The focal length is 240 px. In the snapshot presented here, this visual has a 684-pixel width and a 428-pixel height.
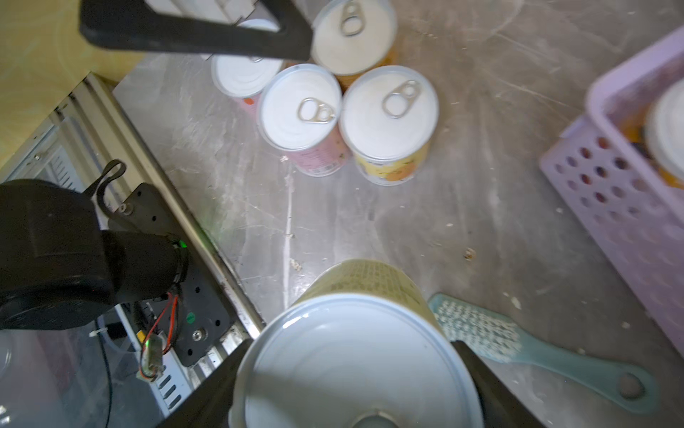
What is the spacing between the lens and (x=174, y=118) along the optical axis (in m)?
0.31

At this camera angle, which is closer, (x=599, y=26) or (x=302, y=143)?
(x=302, y=143)

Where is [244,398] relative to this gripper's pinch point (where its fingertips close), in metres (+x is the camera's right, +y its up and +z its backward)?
(-0.032, -0.001, 0.023)

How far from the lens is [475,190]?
22.3cm

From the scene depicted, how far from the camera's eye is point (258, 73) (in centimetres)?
21.9

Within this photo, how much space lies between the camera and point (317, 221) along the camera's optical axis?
24.9 cm

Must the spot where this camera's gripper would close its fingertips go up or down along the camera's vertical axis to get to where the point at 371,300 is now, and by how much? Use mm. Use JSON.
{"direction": "up", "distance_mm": 28}

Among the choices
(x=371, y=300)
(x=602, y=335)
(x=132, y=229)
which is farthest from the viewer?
(x=132, y=229)

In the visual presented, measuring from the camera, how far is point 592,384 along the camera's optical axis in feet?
0.59

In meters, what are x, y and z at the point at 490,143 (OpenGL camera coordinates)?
(0.134, 0.063, -0.227)

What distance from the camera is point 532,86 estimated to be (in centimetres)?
22.7

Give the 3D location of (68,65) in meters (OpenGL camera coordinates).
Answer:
(-0.386, 0.192, -0.332)

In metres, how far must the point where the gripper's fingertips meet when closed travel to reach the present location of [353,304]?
0.04

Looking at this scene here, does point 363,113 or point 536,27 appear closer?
point 363,113

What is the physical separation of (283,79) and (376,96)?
84 millimetres

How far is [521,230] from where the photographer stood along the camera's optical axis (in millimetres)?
210

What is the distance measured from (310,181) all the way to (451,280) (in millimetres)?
165

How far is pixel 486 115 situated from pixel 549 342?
0.19m

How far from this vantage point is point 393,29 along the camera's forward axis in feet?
0.65

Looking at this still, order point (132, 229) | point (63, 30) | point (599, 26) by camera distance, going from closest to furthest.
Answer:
point (599, 26) → point (132, 229) → point (63, 30)

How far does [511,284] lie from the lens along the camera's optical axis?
0.20 m

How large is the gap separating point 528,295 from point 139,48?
10.91 inches

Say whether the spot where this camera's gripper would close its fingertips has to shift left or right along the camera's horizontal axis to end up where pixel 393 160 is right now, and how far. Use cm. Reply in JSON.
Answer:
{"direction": "right", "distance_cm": 3.4}

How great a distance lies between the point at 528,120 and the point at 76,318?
394mm

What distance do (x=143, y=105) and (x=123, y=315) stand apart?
0.826 ft

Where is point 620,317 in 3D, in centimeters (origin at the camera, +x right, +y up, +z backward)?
(21.2, -7.4, -18.6)
